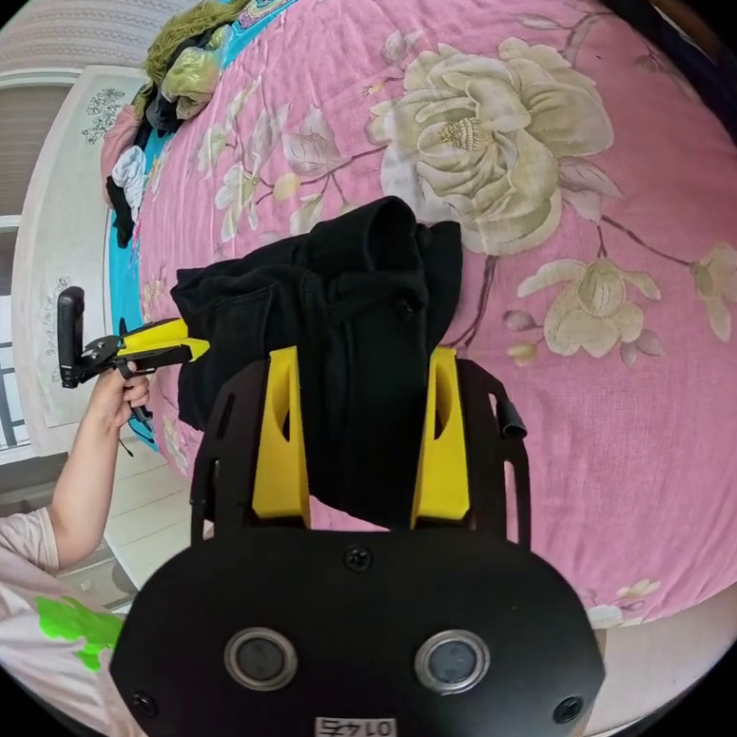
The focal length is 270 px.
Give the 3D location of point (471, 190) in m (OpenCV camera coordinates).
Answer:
(0.069, -0.114, 0.143)

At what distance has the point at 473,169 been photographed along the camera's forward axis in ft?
0.457

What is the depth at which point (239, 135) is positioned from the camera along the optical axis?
241 mm

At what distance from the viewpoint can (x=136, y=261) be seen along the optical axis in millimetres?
545

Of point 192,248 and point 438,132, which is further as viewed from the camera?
point 192,248

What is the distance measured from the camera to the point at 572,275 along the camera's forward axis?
11.9cm

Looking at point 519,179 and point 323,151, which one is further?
point 323,151

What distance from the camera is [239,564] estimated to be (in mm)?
43

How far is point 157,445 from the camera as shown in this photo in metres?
0.651

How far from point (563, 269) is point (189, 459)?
2.137ft

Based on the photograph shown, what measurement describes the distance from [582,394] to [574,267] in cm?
7.2

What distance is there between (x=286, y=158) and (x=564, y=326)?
0.294 metres

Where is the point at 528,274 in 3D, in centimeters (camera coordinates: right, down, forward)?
(9.4, -5.3, 13.4)

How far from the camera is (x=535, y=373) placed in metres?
0.141

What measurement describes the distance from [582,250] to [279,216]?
26.2 cm

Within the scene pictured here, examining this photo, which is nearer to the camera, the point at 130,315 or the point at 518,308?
the point at 518,308

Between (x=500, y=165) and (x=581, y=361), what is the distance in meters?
0.130

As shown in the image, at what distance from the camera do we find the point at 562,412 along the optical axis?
0.445 feet

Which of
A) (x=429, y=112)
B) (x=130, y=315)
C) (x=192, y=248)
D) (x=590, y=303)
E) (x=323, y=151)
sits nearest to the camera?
(x=590, y=303)

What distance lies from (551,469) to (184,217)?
0.563 m

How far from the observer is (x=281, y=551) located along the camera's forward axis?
0.047 meters

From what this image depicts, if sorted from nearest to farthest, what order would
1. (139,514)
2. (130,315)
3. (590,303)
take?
(590,303), (130,315), (139,514)

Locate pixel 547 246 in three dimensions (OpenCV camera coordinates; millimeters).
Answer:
(104, -67, 124)
